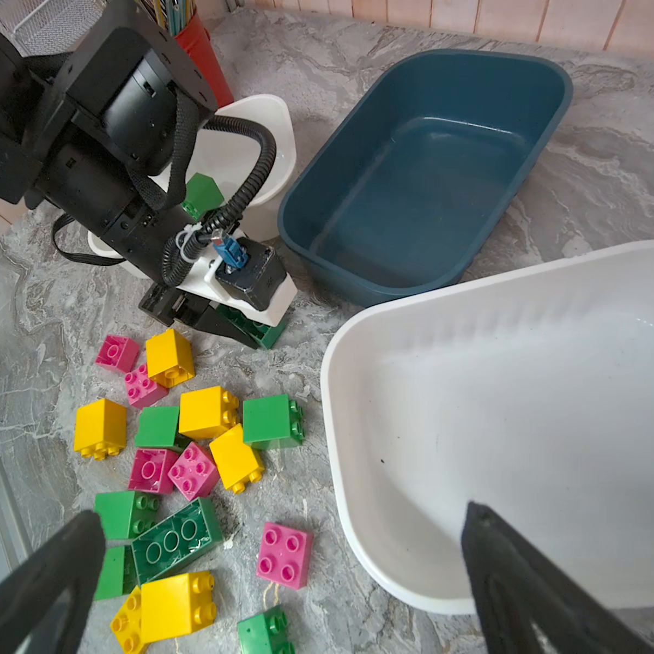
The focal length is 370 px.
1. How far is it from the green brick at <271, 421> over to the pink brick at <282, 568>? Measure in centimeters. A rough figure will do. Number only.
9
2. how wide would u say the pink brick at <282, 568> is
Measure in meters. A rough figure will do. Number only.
0.03
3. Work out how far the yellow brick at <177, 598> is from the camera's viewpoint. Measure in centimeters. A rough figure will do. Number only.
25
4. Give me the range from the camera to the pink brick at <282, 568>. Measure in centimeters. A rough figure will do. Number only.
24
